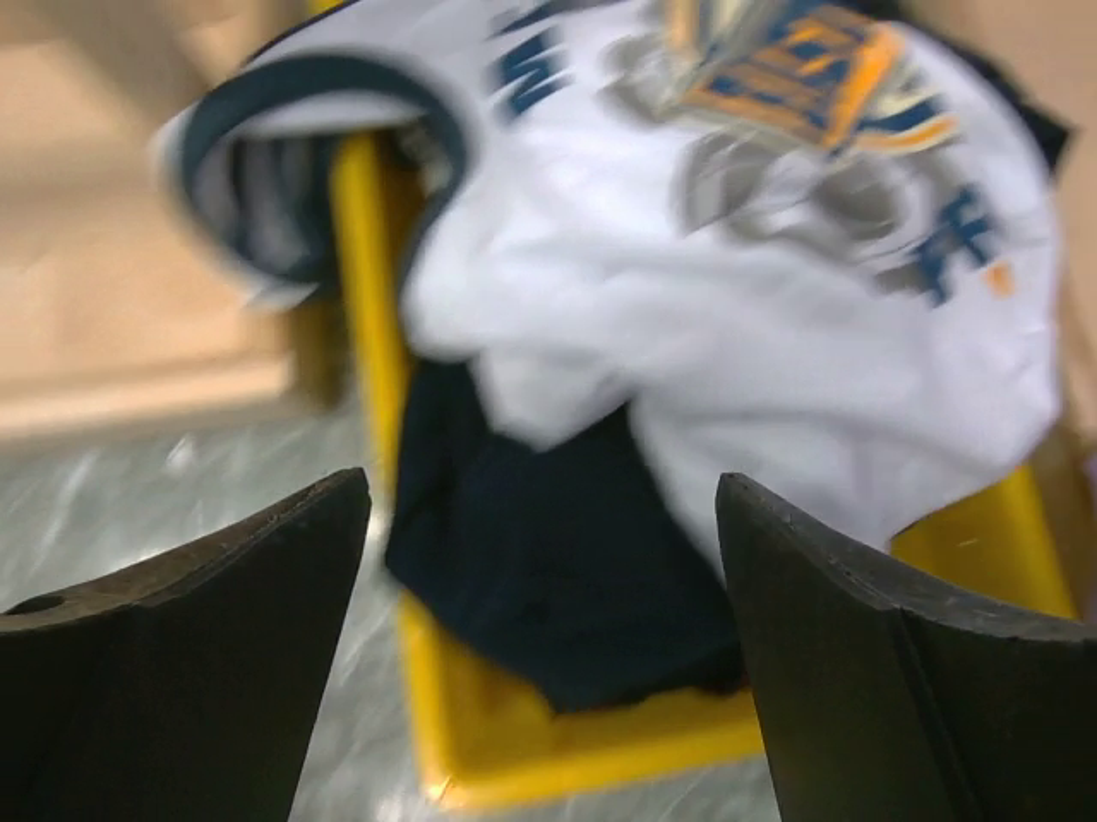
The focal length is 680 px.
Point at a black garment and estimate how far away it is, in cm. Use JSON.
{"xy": [551, 557], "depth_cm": 20.9}
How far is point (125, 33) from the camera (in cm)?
21.1
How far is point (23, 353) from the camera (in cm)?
31.7
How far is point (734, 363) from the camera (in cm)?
20.1
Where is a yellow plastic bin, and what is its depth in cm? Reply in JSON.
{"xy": [492, 745], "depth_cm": 25.5}
